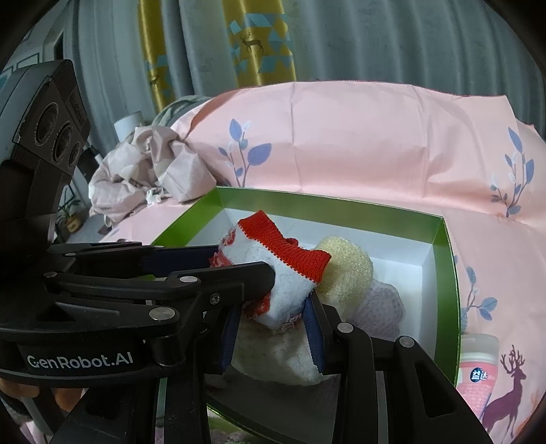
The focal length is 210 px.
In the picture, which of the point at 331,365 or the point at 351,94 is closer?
the point at 331,365

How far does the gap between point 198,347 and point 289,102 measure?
1.328 ft

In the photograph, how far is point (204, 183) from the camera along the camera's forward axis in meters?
0.392

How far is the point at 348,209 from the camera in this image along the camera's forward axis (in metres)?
0.200

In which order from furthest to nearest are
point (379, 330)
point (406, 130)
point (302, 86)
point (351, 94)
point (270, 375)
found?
point (302, 86), point (351, 94), point (406, 130), point (379, 330), point (270, 375)

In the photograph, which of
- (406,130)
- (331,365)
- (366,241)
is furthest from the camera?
(406,130)

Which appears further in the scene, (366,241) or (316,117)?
(316,117)

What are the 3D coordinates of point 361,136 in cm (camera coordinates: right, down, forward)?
(15.7, -16.8, 31.0)

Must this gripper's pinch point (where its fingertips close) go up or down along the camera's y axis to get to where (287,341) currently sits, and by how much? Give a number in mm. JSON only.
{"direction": "down", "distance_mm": 23}

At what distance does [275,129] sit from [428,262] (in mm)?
331

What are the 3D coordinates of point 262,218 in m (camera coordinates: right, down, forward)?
(-0.005, -0.009, 0.128)

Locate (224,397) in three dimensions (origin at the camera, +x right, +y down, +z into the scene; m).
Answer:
(-0.037, 0.131, 0.129)

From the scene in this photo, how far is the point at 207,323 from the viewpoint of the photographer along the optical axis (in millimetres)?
78

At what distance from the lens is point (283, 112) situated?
349 millimetres

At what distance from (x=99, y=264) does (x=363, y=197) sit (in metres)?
0.386

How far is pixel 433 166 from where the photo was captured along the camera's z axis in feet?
0.916

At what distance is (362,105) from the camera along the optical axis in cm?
29.6

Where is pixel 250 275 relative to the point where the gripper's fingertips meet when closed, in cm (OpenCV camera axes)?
(-1.0, -1.7, -3.3)

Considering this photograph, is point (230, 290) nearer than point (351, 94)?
Yes

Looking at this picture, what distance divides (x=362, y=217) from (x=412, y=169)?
0.215 m

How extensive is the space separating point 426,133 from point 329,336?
0.377 meters

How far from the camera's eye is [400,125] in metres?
0.278

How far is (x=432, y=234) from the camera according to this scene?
16.6cm

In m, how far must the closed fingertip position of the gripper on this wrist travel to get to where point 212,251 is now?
0.049

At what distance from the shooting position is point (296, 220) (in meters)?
0.241

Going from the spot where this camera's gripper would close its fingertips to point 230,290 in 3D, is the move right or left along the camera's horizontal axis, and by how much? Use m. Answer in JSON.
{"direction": "left", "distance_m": 0.018}

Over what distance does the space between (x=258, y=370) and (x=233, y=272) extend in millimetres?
66
